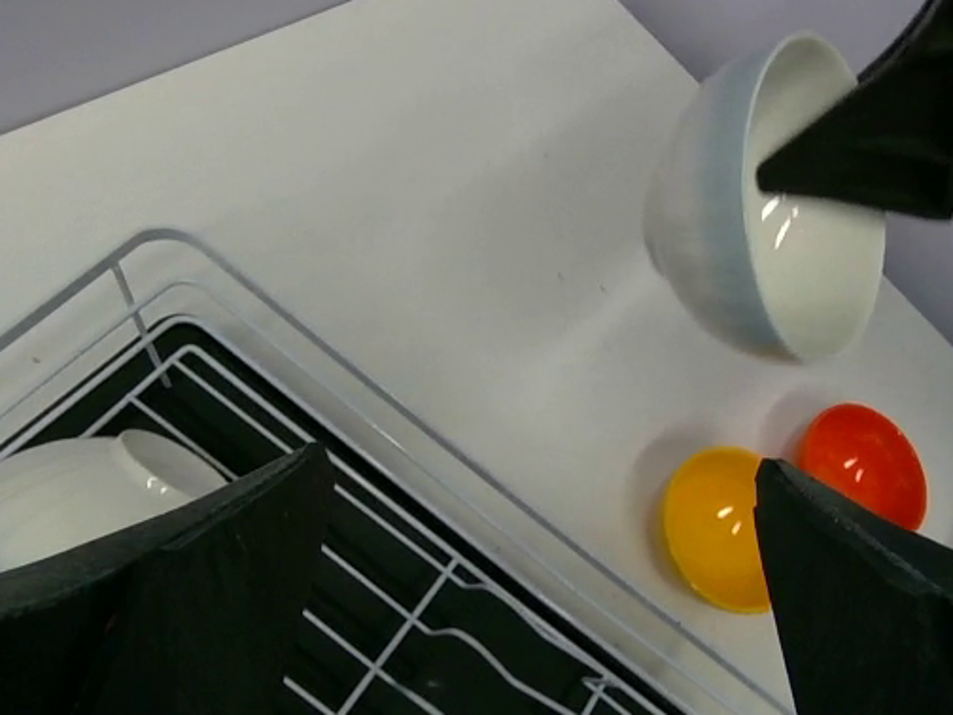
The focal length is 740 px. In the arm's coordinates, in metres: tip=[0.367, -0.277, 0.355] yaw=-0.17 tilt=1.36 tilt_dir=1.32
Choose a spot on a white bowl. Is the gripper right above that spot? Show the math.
White bowl: pixel (747, 288)
Where the gripper would land: (371, 642)
Offset right in the picture ≈ 0.084 m
Offset up in the picture ≈ 0.090 m
Picture right, in the arm's axes = (cos(yaw), sin(yaw)) = (cos(-0.17), sin(-0.17)) = (0.986, -0.169)
Picture up, in the arm's axes = (-sin(yaw), cos(yaw)) = (0.169, 0.986)
Move = offset right · picture right + offset up · picture up = 0.084 · (0.986, -0.169) + 0.090 · (0.169, 0.986) = (0.098, 0.075) m
Goal = tip + move = (0.367, -0.277) + (0.098, 0.075) = (0.465, -0.202) m
Length of the move = √(0.098² + 0.075²) = 0.123 m
Lined up (within 0.02 m)? 0.123 ≥ 0.02, so no
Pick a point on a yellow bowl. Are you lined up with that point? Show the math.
Yellow bowl: pixel (710, 502)
Where the gripper would land: (371, 642)
Offset right in the picture ≈ 0.223 m
Offset up in the picture ≈ 0.110 m
Picture right, in the arm's axes = (cos(yaw), sin(yaw)) = (cos(-0.17), sin(-0.17)) = (0.986, -0.169)
Picture up, in the arm's axes = (-sin(yaw), cos(yaw)) = (0.169, 0.986)
Move = offset right · picture right + offset up · picture up = 0.223 · (0.986, -0.169) + 0.110 · (0.169, 0.986) = (0.238, 0.071) m
Goal = tip + move = (0.367, -0.277) + (0.238, 0.071) = (0.605, -0.206) m
Length of the move = √(0.238² + 0.071²) = 0.248 m
Lined up (within 0.02 m)? 0.248 ≥ 0.02, so no
